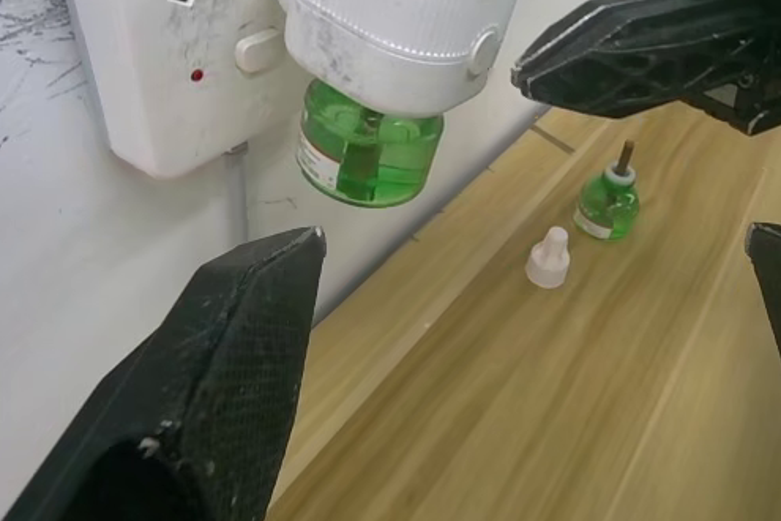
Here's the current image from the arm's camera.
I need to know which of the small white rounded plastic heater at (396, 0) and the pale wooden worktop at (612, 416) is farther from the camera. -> The pale wooden worktop.
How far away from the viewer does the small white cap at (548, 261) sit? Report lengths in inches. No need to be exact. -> 16 inches.
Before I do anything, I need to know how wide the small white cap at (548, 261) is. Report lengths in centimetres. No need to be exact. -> 3 centimetres.
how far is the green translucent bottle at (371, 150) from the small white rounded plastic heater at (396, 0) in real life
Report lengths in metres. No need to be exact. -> 0.05 metres.
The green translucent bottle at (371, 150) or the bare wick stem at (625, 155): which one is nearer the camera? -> The green translucent bottle.
